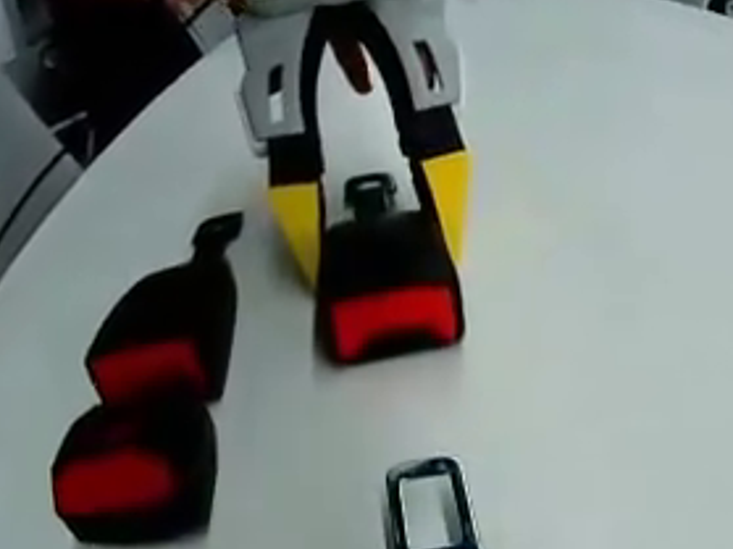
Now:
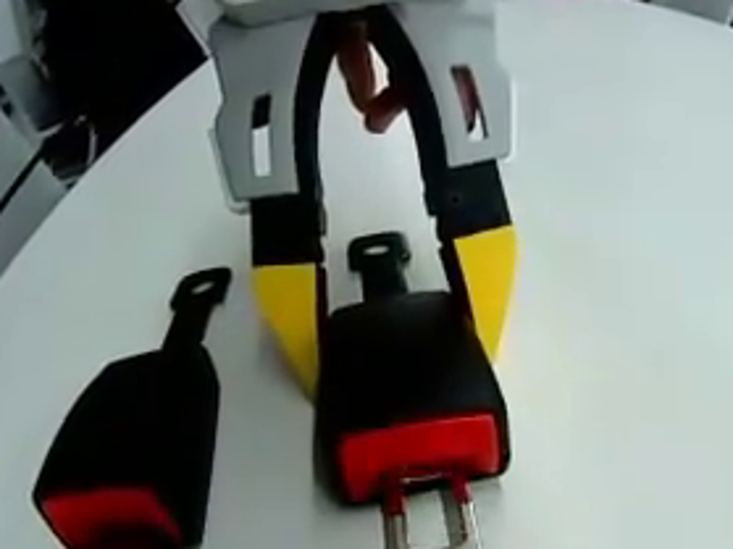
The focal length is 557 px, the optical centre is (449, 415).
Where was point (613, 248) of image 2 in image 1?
[567, 185]
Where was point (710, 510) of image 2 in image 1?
[639, 360]
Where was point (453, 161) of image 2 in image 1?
[418, 106]
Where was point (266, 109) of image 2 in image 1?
[279, 76]
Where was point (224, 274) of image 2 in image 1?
[237, 217]
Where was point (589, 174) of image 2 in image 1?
[552, 132]
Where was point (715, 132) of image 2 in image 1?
[674, 98]
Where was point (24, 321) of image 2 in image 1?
[56, 269]
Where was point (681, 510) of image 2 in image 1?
[613, 359]
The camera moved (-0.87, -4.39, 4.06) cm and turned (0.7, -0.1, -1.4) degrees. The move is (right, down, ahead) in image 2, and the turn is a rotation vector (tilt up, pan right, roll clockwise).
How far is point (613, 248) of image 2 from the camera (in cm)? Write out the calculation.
In image 1: (567, 185)
Lens distortion: too large to triangulate
Depth by eye ≈ 25.0 cm
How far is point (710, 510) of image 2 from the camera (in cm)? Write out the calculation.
In image 1: (639, 360)
Lens distortion: too large to triangulate
Depth by eye ≈ 15.0 cm
